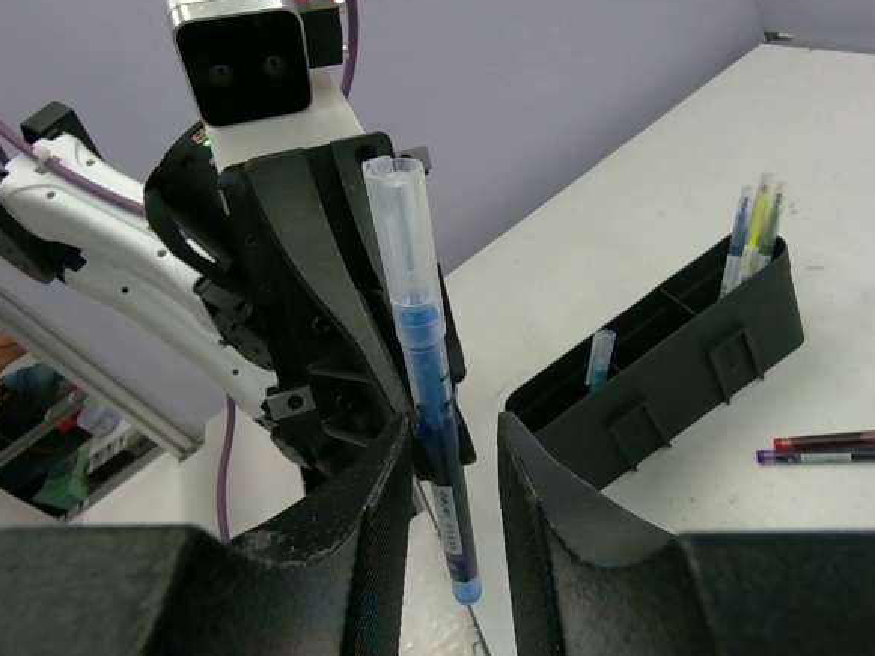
Laterally, the black organiser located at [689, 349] lies away from the gripper tips by 16.6 centimetres to the right.
Straight-line range from the fingertips to the pen located at [395, 181]: 6.1 centimetres.
Along the tool axis, the black organiser sits beyond the tool tip by 18.6 centimetres.
